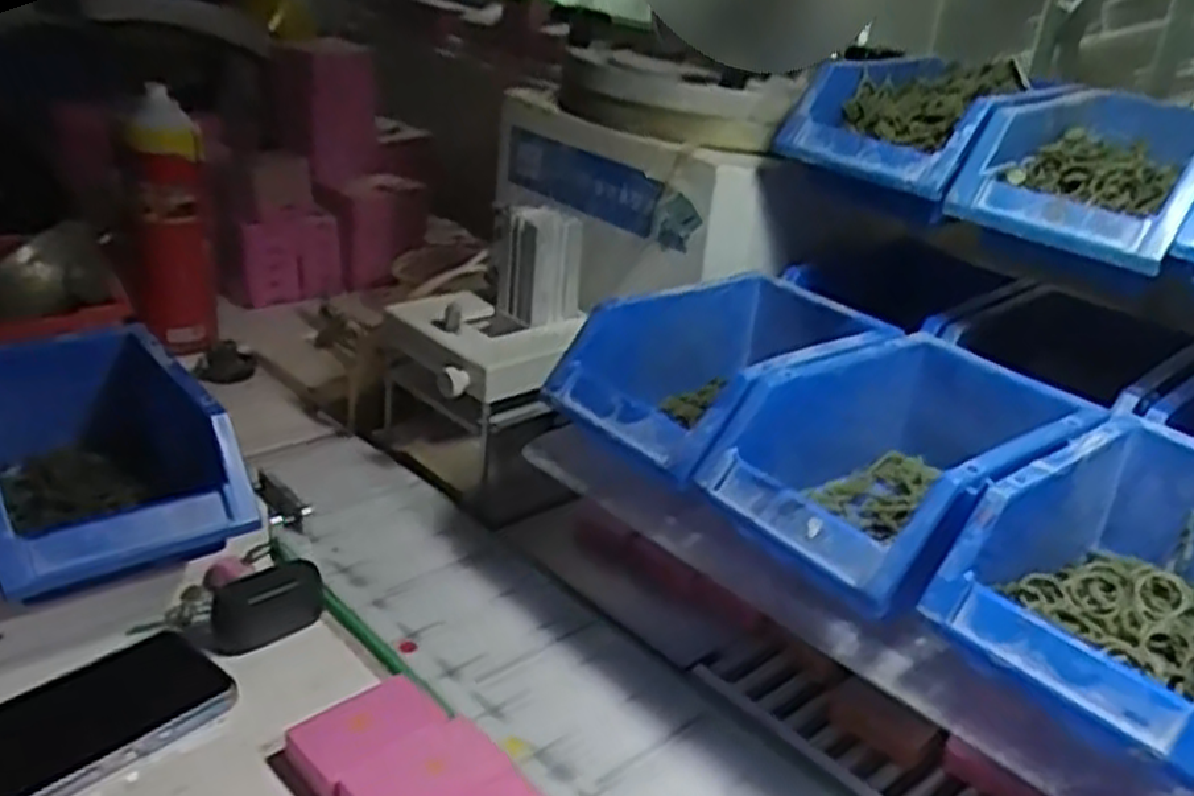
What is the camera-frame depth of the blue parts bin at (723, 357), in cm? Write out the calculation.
Edges: (543, 395), (901, 333)
Actual span across the view ~ 22.1 cm
Apparent span = sqrt((901 - 543)**2 + (395 - 333)**2) = 363 px
Focal length ~ 1010 px
Depth = focal length * actual span / apparent span = 1010 * 22.1 / 363 = 61.5 cm
